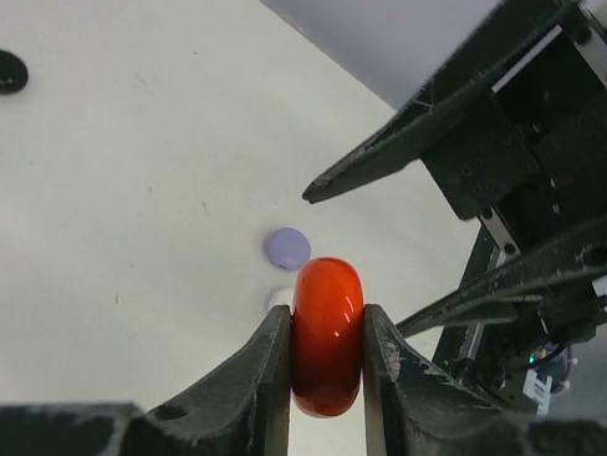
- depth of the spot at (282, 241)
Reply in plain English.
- The spot at (282, 241) has a depth from the camera of 20.8 inches.
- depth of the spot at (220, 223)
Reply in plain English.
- The spot at (220, 223) has a depth from the camera of 20.7 inches.
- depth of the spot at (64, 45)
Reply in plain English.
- The spot at (64, 45) has a depth from the camera of 22.0 inches.
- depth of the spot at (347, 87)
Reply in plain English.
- The spot at (347, 87) has a depth from the camera of 29.2 inches.
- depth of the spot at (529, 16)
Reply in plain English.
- The spot at (529, 16) has a depth from the camera of 6.8 inches.
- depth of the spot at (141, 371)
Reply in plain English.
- The spot at (141, 371) has a depth from the camera of 16.4 inches.
